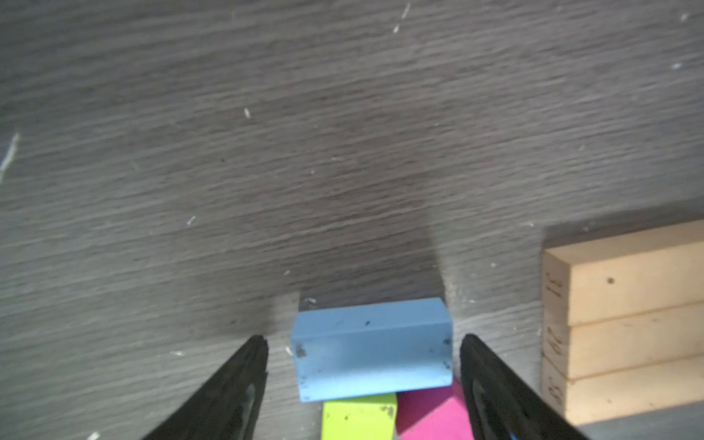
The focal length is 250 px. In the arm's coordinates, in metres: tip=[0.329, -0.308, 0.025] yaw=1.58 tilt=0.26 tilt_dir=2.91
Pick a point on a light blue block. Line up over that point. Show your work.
Light blue block: at (371, 347)
Where the gripper would land: (357, 352)
Error right in the image ≈ 0.005 m
Error up in the image ≈ 0.004 m
Image right, in the arm's axes = (cos(yaw), sin(yaw)) = (cos(1.58), sin(1.58)) = (-0.009, 1.000)
Image up, in the arm's axes = (-sin(yaw), cos(yaw)) = (-1.000, -0.009)
Move = error right × image right + error up × image up = 0.005 × (-0.009, 1.000) + 0.004 × (-1.000, -0.009) = (-0.004, 0.005) m
Goal = tip + move = (0.329, -0.308) + (-0.004, 0.005) = (0.325, -0.303) m
Length of the move = √((-0.004)² + 0.005²) = 0.006 m
Lined up before moving (within 0.02 m)? 0.006 < 0.02, so yes
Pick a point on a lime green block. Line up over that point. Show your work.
Lime green block: at (358, 417)
Where the gripper would land: (357, 352)
Error right in the image ≈ 0.000 m
Error up in the image ≈ -0.028 m
Image right, in the arm's axes = (cos(yaw), sin(yaw)) = (cos(1.58), sin(1.58)) = (-0.009, 1.000)
Image up, in the arm's axes = (-sin(yaw), cos(yaw)) = (-1.000, -0.009)
Move = error right × image right + error up × image up = 0.000 × (-0.009, 1.000) + (-0.028) × (-1.000, -0.009) = (0.028, 0.000) m
Goal = tip + move = (0.329, -0.308) + (0.028, 0.000) = (0.357, -0.308) m
Length of the move = √(0.028² + 0.000²) = 0.028 m
Lined up before moving (within 0.02 m)? 0.028 ≥ 0.02, so no
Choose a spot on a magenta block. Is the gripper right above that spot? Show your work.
Magenta block: at (430, 417)
Where the gripper would land: (357, 352)
Error right in the image ≈ 0.030 m
Error up in the image ≈ -0.030 m
Image right, in the arm's axes = (cos(yaw), sin(yaw)) = (cos(1.58), sin(1.58)) = (-0.009, 1.000)
Image up, in the arm's axes = (-sin(yaw), cos(yaw)) = (-1.000, -0.009)
Move = error right × image right + error up × image up = 0.030 × (-0.009, 1.000) + (-0.030) × (-1.000, -0.009) = (0.030, 0.030) m
Goal = tip + move = (0.329, -0.308) + (0.030, 0.030) = (0.359, -0.278) m
Length of the move = √(0.030² + 0.030²) = 0.042 m
Lined up (within 0.02 m)? 0.042 ≥ 0.02, so no
